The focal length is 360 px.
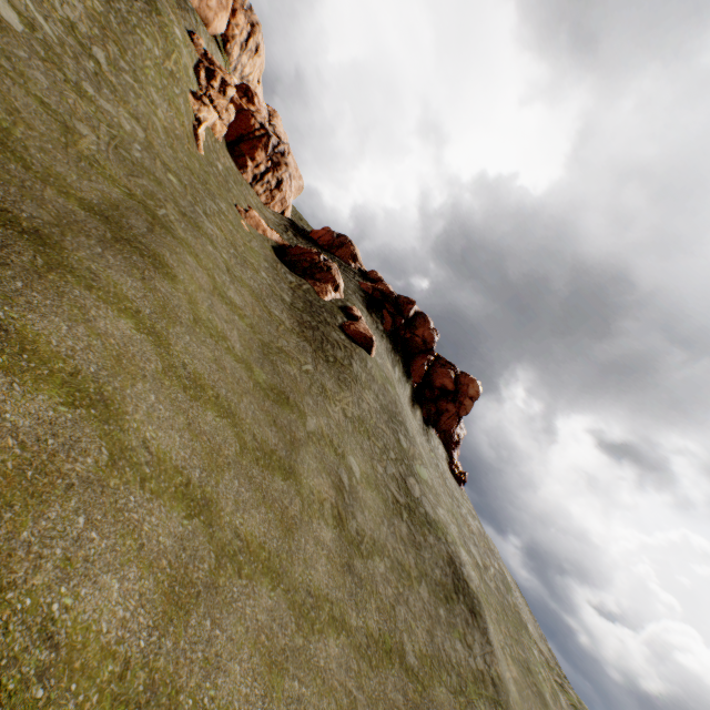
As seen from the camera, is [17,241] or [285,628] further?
[285,628]

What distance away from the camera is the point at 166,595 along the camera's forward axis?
580 cm

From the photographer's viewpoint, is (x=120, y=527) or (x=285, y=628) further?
(x=285, y=628)

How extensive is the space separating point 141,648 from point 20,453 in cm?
321

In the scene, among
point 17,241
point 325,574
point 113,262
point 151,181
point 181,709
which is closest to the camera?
point 181,709

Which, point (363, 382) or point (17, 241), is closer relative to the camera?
point (17, 241)

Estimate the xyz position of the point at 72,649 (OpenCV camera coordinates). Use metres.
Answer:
(-3.36, 3.50, 4.22)

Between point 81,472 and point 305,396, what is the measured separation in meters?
10.6

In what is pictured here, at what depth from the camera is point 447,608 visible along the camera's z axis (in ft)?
52.6

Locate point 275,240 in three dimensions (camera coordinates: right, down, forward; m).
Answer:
(-6.45, -9.34, 28.88)

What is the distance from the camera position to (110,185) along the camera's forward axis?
38.9ft

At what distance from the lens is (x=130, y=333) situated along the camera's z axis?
8.03 metres

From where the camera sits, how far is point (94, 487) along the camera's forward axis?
17.4ft

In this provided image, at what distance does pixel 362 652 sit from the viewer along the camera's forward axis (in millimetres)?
10367

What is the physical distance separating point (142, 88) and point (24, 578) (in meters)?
22.9

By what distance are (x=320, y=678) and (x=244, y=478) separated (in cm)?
493

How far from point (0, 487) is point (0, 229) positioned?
17.7 ft

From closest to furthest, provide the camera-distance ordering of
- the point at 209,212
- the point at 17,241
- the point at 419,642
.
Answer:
the point at 17,241 < the point at 419,642 < the point at 209,212

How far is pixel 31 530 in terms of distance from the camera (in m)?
4.37

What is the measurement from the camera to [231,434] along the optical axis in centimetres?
981

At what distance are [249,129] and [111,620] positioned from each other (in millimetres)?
39490

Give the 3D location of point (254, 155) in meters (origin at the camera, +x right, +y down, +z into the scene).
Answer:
(-9.72, -19.28, 34.38)

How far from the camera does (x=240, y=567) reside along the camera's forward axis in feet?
25.2
